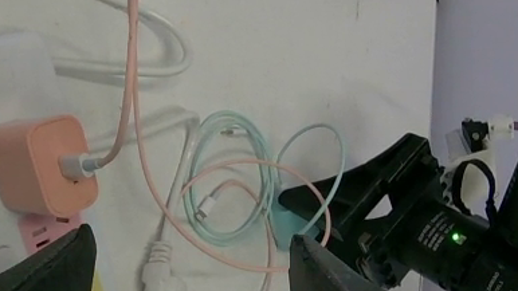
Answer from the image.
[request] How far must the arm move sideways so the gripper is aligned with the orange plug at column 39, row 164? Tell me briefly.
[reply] It comes to 6.6 centimeters to the left.
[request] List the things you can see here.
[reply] There are white, pink and pale teal cables, a pinkish-orange charger, a power strip with a pink socket, a white surface, dark gripper fingers and a black robotic device.
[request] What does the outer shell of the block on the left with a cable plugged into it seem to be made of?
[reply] It seems to be made of plastic.
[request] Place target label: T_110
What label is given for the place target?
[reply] T_110
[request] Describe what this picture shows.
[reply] A pale surface is seen from above with several tangled cables, a pinkish-orange charger on the left, and black robotic equipment with a small green light on the right.
